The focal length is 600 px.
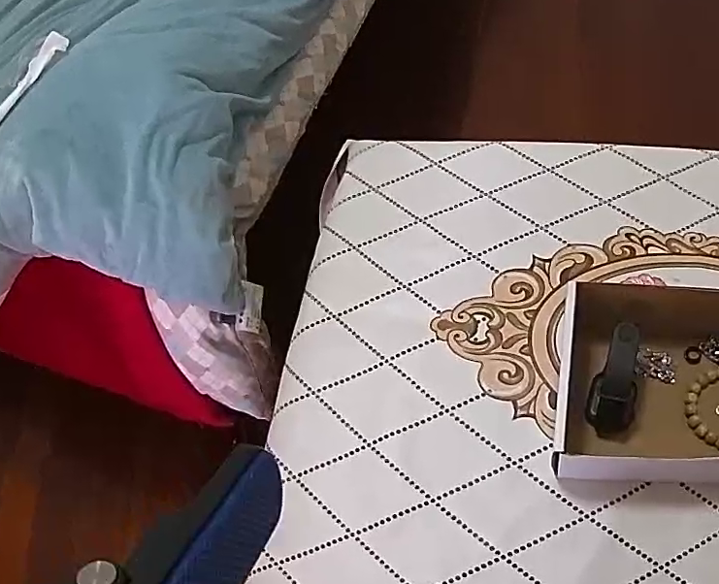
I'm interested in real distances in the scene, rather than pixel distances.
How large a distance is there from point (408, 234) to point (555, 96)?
844 millimetres

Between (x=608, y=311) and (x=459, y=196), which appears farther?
(x=459, y=196)

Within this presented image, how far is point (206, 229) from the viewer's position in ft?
1.68

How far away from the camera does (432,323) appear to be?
1.542 ft

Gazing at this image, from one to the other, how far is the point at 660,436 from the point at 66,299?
24.18 inches

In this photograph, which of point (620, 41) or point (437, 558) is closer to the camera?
point (437, 558)

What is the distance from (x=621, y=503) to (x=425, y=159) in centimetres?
35.9

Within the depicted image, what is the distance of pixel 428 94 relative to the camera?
1.28 m

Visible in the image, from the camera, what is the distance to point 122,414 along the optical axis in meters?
1.04

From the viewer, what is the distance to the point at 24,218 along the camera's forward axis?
486mm

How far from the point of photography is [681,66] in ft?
3.79

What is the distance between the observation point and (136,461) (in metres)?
0.99

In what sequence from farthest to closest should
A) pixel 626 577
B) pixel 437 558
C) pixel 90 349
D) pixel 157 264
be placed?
pixel 90 349, pixel 157 264, pixel 437 558, pixel 626 577

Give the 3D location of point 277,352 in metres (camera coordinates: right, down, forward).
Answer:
(-0.103, 0.073, 0.728)

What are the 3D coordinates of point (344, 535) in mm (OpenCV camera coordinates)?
(-17, 172, 401)

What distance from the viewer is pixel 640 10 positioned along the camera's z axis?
1.29m

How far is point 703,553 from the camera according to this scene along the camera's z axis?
0.32 meters

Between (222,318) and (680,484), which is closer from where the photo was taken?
(680,484)

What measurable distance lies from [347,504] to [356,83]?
113.6cm

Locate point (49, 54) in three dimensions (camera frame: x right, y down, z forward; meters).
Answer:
(-0.336, -0.230, 0.522)

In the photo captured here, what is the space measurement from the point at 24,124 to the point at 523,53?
3.726 ft

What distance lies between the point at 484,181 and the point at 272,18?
0.31 meters

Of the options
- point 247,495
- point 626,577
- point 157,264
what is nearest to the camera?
point 247,495
